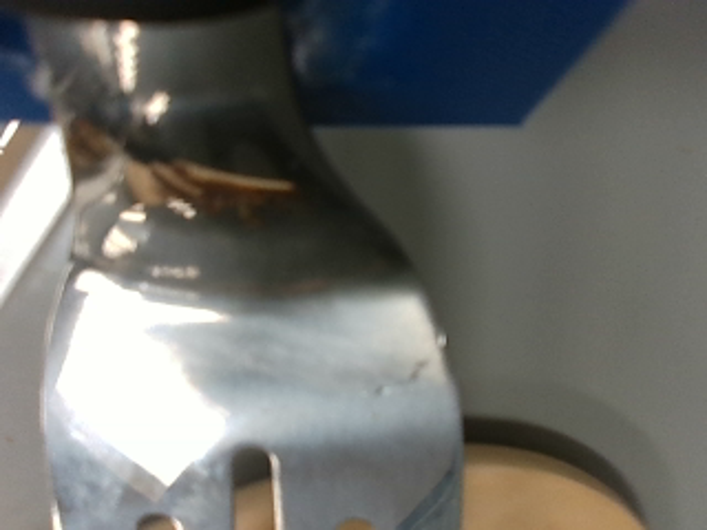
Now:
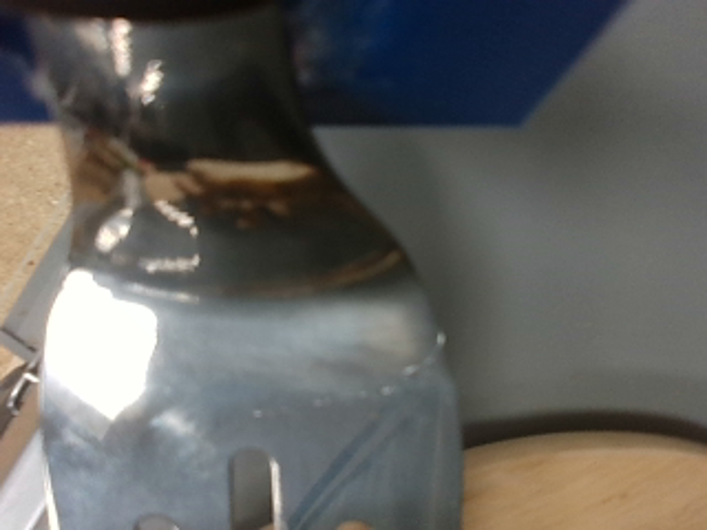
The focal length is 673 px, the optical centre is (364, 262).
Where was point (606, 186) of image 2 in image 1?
[462, 199]
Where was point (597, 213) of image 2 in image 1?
[452, 226]
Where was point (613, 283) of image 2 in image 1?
[467, 297]
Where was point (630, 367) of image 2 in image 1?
[483, 377]
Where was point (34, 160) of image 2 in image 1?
out of view
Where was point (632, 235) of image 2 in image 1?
[488, 248]
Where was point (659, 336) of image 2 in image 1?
[513, 347]
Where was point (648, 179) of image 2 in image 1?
[505, 192]
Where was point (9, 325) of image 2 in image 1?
out of view
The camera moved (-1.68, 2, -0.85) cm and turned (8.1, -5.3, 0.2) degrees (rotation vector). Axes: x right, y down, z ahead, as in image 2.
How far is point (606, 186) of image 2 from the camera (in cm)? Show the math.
Same point in image 1: (462, 199)
Lens distortion: small
Without the rotation = (462, 199) rotated by (-8.1, 5.3, -0.2) degrees = (526, 294)
Parallax in y = 294 - 186 = 108 px
Pixels from centre = 294 - 262 = 32 px
Depth = (focal length · move down - pixels from centre · move ahead) / parallax = (673 · 2 - 32 · (-0.85)) / 108 = (1346 - (-27.2)) / 108 = 1373.2 / 108 = 12.7 cm
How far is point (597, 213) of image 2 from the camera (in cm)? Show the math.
Same point in image 1: (452, 226)
Lens distortion: small
Without the rotation = (452, 226) rotated by (-8.1, 5.3, -0.2) degrees = (517, 321)
Parallax in y = 321 - 213 = 108 px
Pixels from centre = 321 - 262 = 59 px
Depth = (focal length · move down - pixels from centre · move ahead) / parallax = (673 · 2 - 59 · (-0.85)) / 108 = (1346 - (-50.15)) / 108 = 1396.15 / 108 = 12.9 cm
